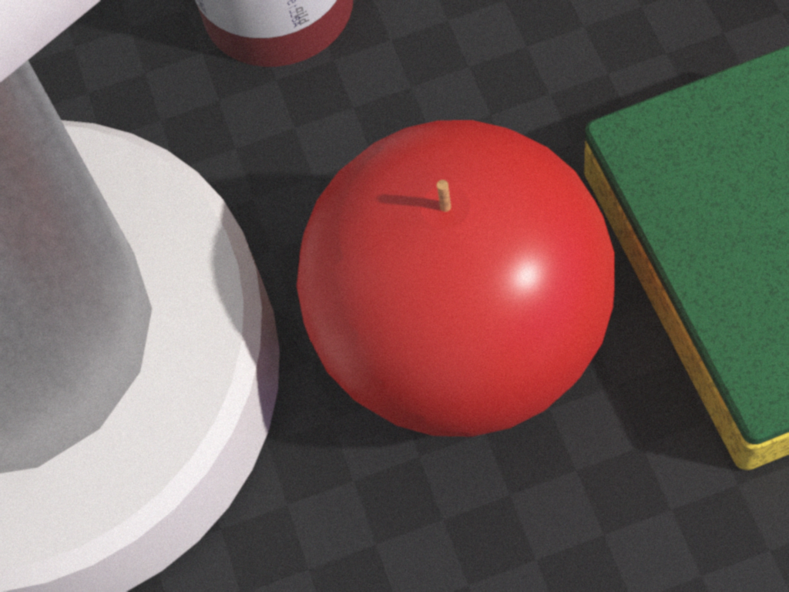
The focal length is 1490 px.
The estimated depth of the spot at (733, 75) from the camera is 41 cm.
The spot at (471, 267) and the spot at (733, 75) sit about 12 cm from each other.
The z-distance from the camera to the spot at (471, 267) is 34 cm.
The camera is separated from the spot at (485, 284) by 34 cm.
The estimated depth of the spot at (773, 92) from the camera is 41 cm.
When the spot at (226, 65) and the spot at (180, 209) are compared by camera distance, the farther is the spot at (226, 65).
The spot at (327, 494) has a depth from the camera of 40 cm.
